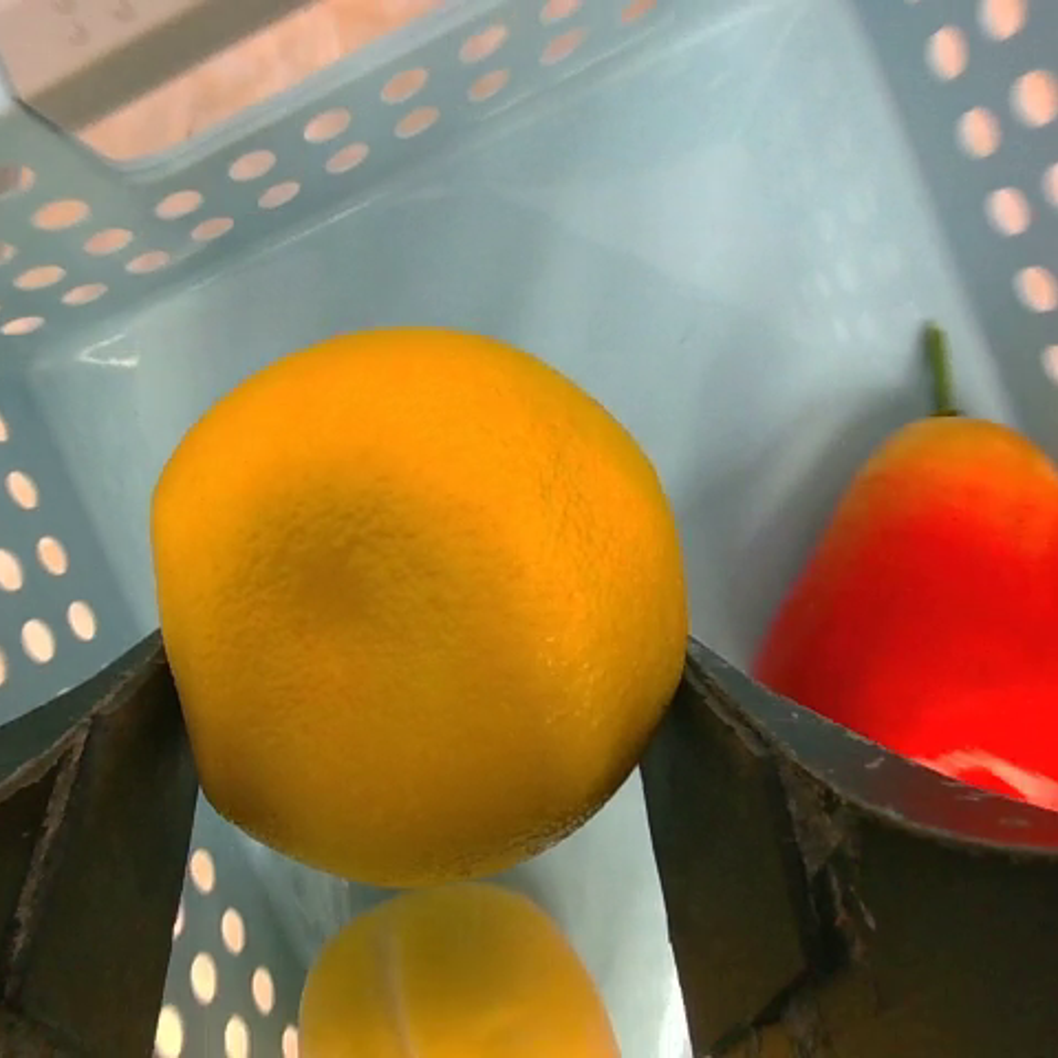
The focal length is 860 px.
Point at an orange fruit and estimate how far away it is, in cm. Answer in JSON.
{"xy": [417, 545], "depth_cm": 9.5}
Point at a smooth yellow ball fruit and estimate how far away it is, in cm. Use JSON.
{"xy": [457, 970], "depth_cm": 15.8}
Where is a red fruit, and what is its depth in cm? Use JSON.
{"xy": [946, 622], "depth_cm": 13.8}
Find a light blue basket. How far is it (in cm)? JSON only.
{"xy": [710, 203], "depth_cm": 17.5}
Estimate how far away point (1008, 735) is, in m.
0.129
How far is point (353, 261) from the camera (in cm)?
18.4
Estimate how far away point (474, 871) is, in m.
0.104
